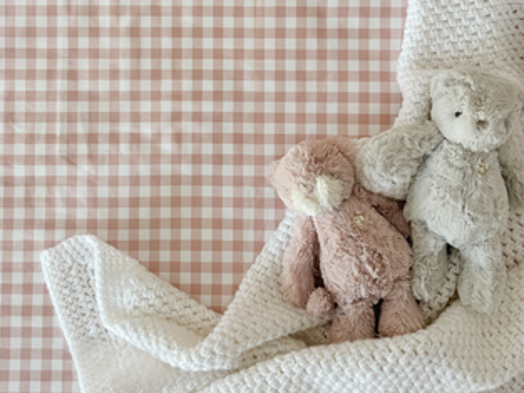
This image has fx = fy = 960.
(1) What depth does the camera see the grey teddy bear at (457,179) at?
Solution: ~0.869 m
